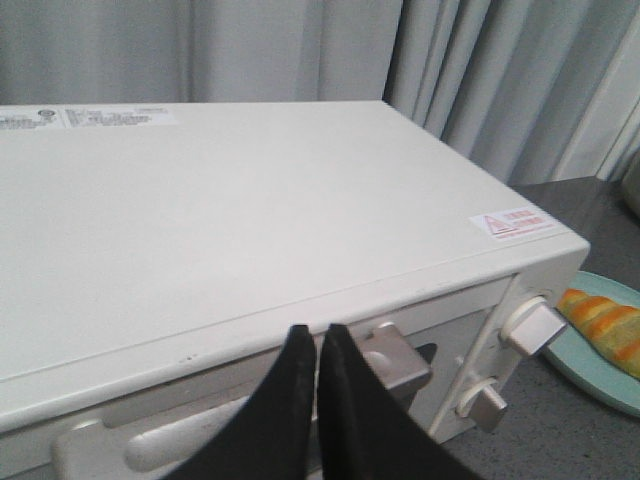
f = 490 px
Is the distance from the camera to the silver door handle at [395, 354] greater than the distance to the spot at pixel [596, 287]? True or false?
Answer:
False
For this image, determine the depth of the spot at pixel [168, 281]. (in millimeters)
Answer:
The depth is 179 mm.
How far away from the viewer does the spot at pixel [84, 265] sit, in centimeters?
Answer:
That's 17.9 cm.
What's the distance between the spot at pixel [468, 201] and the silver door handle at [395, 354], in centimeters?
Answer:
Best guess: 11.0 cm.
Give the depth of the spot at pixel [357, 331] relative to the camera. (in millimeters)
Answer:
The depth is 197 mm.
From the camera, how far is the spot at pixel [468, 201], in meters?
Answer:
The camera is 0.267 m from the spot at pixel [468, 201].
